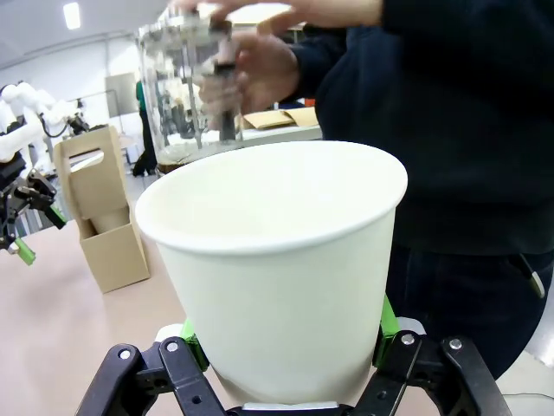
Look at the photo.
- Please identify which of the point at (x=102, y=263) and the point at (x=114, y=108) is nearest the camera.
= point at (x=102, y=263)
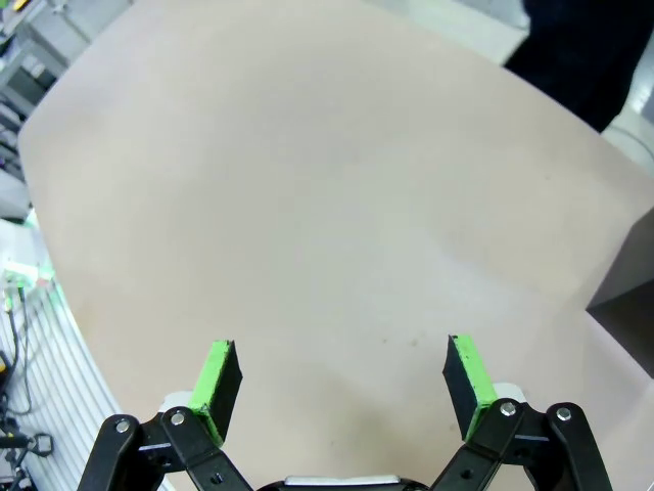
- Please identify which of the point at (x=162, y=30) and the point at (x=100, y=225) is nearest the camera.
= point at (x=100, y=225)
